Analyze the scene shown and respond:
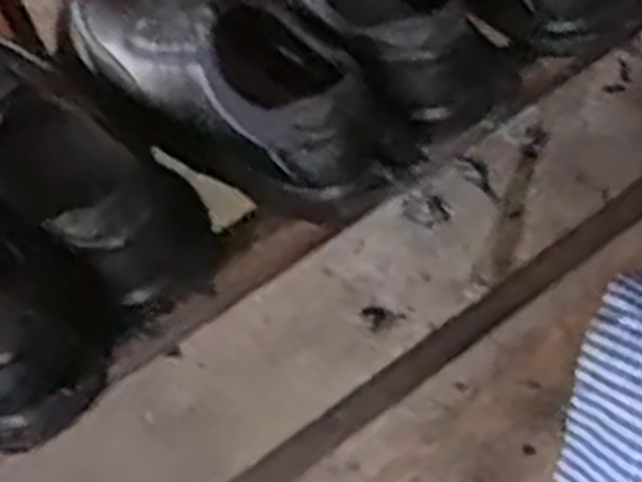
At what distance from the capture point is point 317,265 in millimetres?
1372

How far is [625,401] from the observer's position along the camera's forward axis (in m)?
0.677

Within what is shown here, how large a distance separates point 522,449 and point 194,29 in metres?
0.635

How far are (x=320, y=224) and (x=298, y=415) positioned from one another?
610 millimetres

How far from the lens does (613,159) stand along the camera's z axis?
1.407m

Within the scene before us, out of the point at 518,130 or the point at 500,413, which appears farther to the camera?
the point at 518,130

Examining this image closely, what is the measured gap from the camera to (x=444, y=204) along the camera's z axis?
4.578ft

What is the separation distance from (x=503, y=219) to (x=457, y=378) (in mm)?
243

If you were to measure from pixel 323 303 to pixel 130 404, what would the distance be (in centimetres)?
25.0

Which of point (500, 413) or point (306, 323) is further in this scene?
point (306, 323)

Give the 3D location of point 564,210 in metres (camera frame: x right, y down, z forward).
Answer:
(0.314, -0.041, 1.382)

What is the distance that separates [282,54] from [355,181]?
0.432 ft

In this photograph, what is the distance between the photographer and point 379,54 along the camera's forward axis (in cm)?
73.7

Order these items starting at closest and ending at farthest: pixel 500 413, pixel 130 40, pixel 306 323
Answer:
pixel 130 40 < pixel 500 413 < pixel 306 323

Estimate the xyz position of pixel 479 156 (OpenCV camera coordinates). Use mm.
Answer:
(210, -113, 1445)

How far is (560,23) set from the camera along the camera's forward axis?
781 millimetres

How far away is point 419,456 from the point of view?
46.77 inches

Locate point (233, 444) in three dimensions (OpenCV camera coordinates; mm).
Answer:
(-100, 238, 1307)

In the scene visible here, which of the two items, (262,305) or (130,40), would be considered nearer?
(130,40)

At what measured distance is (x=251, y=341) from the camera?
1.342 meters

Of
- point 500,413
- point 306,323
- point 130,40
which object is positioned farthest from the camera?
point 306,323

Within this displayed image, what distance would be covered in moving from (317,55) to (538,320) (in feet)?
1.993

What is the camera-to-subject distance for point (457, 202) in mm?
1395
